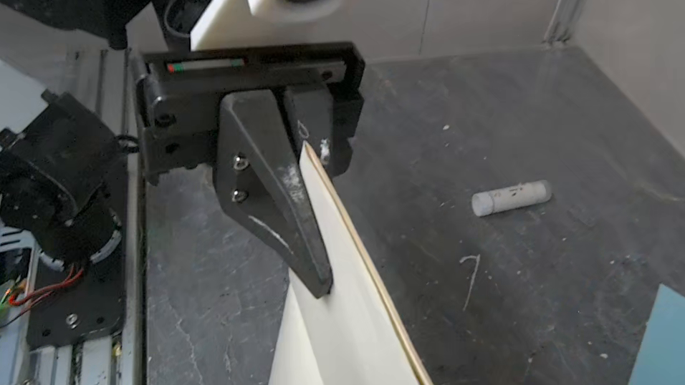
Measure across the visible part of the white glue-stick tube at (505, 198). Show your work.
Physical span ≈ 10.2 cm
Edge pixels: (471, 206), (550, 188)
Span in pixels = √((550 - 471)² + (206 - 188)²) = 81 px
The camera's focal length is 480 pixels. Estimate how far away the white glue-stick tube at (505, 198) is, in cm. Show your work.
Depth = focal length × physical span / span in pixels = 480 × 10.2 / 81 = 60.4 cm
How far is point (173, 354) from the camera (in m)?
0.422
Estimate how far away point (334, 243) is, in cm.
18.6
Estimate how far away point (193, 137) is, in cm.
21.3
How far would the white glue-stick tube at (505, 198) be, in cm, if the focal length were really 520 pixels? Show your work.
Depth = focal length × physical span / span in pixels = 520 × 10.2 / 81 = 65.5 cm
